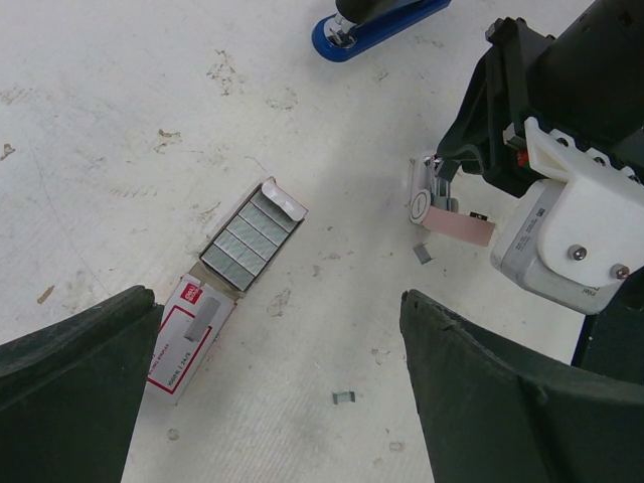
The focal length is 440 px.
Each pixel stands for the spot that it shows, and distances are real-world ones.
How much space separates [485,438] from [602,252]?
112 millimetres

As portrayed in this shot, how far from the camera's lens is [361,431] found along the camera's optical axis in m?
0.28

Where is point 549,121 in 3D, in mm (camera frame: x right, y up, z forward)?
(98, 52, 195)

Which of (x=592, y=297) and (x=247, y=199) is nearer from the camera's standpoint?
(x=592, y=297)

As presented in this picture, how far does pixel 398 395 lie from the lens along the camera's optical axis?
0.985 ft

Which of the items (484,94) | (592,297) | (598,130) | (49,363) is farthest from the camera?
(484,94)

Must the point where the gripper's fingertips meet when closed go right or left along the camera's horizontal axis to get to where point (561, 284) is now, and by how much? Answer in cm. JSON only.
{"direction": "right", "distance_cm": 10.6}

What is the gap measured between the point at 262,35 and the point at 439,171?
17.1 centimetres

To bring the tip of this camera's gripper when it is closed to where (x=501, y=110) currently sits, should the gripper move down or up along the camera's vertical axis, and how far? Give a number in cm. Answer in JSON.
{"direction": "up", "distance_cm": 8.5}

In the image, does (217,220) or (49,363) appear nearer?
(49,363)

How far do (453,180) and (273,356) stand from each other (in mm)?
203

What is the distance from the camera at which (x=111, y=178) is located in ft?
0.89

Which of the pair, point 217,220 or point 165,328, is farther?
point 217,220

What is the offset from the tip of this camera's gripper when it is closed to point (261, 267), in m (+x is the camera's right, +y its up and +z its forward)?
(-0.024, 0.002, 0.134)

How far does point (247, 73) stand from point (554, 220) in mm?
243

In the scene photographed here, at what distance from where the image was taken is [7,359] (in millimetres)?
78

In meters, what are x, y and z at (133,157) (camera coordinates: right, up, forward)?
(-0.124, 0.055, 0.278)

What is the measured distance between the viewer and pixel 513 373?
79 millimetres

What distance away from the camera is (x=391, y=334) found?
310 mm

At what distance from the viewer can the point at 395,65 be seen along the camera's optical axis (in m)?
0.37

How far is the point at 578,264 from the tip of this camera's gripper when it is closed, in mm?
111

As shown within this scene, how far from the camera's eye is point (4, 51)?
26.6 cm

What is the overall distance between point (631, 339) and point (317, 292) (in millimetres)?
280

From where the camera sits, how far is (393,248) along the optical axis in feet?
1.08

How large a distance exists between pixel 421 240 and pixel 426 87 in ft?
0.45

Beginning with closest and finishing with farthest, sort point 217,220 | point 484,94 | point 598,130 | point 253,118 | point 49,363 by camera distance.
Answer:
point 49,363 → point 598,130 → point 484,94 → point 217,220 → point 253,118

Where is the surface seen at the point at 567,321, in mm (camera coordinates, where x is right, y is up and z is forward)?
(199, -65, 366)
